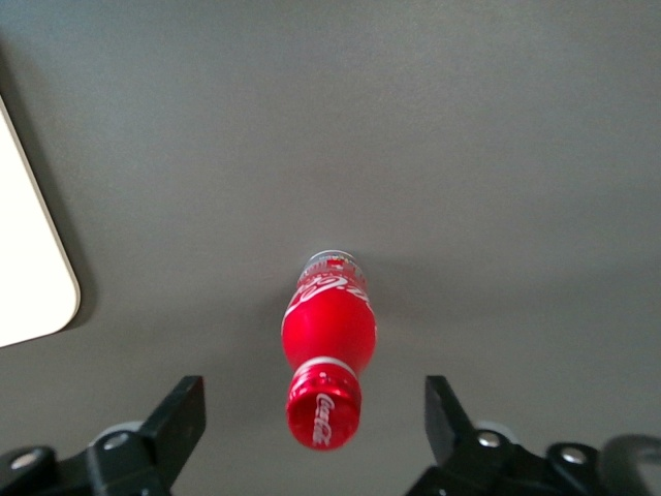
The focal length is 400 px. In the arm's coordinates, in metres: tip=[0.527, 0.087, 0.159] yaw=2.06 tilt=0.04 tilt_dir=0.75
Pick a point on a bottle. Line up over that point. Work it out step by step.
Bottle: pixel (328, 336)
Spot straight below the gripper: (310, 385)
Gap right in the picture ≈ 0.007 m
Gap up in the picture ≈ 0.009 m
Picture right, in the arm's axes = (cos(yaw), sin(yaw)) = (cos(2.06), sin(2.06)) = (-0.470, 0.883)
Picture up, in the arm's axes = (-sin(yaw), cos(yaw)) = (-0.883, -0.470)
Move = gap right · picture right + gap up · picture up = 0.007 · (-0.470, 0.883) + 0.009 · (-0.883, -0.470) = (-0.011, 0.002) m
Target = tip + move = (0.527, 0.087) + (-0.011, 0.002) = (0.516, 0.089) m
Length of the move = √((-0.011)² + 0.002²) = 0.011 m
Lined up before the move (within 0.02 m)? 0.011 < 0.02, so yes
